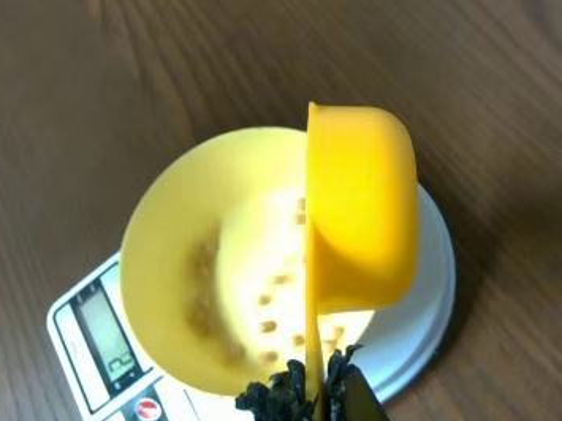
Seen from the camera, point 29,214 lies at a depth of 36.2 cm.
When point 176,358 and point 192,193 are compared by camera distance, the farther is point 192,193.
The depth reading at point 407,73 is 32.9 cm.
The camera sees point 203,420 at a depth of 25.5 cm.
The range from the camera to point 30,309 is 33.2 cm.
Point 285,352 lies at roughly 23.8 cm from the camera.
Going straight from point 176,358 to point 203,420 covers 5.3 cm.
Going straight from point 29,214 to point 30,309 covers 6.9 cm.
